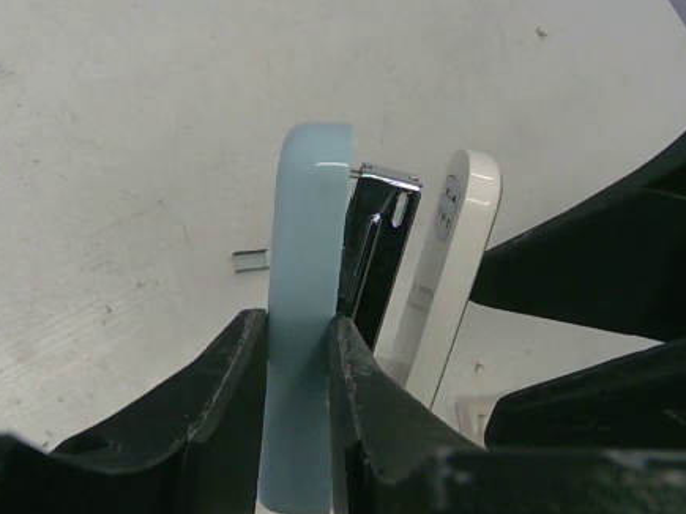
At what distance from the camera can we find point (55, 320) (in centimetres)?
36.4

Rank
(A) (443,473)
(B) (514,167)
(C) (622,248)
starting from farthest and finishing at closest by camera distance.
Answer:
(B) (514,167) → (C) (622,248) → (A) (443,473)

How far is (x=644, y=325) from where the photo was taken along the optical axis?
209 mm

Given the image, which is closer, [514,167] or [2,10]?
[2,10]

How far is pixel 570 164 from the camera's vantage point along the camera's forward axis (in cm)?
53.9

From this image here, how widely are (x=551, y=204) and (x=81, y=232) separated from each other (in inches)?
14.38

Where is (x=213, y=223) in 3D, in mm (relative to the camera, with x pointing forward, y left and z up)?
(413, 87, 23)

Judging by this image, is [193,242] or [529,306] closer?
[529,306]

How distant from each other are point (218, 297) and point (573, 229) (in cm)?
25.9

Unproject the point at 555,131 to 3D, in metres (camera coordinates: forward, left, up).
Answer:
(0.542, -0.183, 0.108)

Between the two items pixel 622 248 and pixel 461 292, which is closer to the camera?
pixel 461 292

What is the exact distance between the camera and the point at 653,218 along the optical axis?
193 mm

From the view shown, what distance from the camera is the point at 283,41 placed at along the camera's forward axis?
0.467 m

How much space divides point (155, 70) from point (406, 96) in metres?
0.193

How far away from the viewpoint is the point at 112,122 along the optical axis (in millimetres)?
405

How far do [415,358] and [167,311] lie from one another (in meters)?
0.274

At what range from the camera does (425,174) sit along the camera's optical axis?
483 millimetres

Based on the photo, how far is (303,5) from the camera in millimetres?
481

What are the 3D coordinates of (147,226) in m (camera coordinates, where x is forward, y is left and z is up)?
(0.397, 0.127, 0.020)

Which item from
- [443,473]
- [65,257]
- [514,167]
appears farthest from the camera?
[514,167]

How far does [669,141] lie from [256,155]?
0.400 meters

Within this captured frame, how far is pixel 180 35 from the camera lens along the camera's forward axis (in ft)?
1.437

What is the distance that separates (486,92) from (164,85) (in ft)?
0.868
